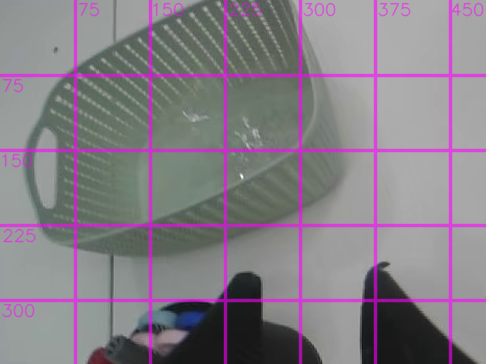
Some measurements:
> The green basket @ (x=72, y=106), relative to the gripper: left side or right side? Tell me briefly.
Left, no doubt.
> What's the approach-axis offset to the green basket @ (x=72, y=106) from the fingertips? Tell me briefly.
About 11.8 inches.
